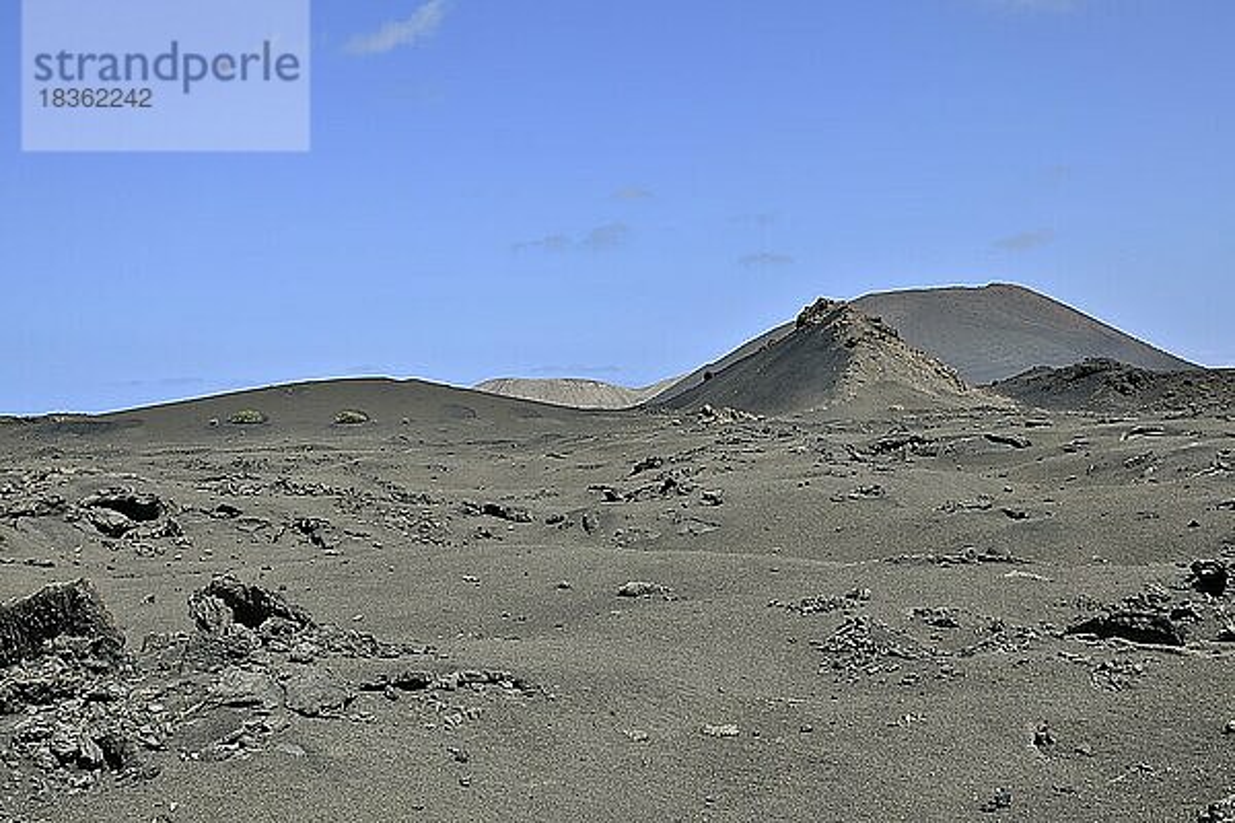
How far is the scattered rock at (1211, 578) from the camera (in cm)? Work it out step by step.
Endpoints: (1188, 578), (1234, 578)
True size ≈ 25.3 cm
Size in pixels = 1234 - 1188 = 46 px
Focal length ≈ 1450 px
Distance from the camera = focal length × true size / size in pixels = 1450 × 25.3 / 46 = 797.5 cm
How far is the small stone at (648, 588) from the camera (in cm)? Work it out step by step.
Endpoints: (617, 589), (671, 590)
True size ≈ 33.8 cm
Size in pixels = √((671 - 617)² + (590 - 589)²) = 54 px
Distance from the camera = focal length × true size / size in pixels = 1450 × 33.8 / 54 = 907.6 cm
